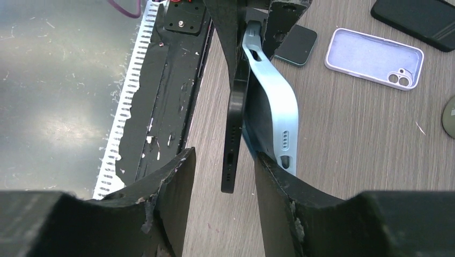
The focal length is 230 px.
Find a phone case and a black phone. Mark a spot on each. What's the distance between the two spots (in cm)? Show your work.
Phone case: at (367, 56), depth ≈ 39.7 cm
Black phone: at (422, 18), depth ≈ 39.1 cm
Difference across the image ≈ 11.1 cm
Depth difference = 39.7 - 39.1 = 0.6 cm
Distance = √(difference across the image² + depth difference²) = √(11.1² + 0.6²) = 11.1 cm
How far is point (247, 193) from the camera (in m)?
0.380
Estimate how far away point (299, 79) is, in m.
0.402
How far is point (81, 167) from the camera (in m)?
0.404
